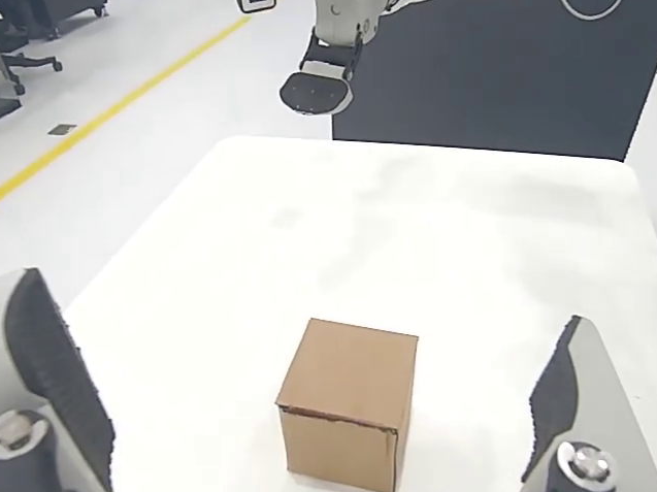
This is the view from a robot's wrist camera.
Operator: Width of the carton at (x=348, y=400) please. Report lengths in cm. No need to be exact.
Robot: 8
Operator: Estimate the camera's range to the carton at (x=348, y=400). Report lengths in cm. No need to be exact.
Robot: 31
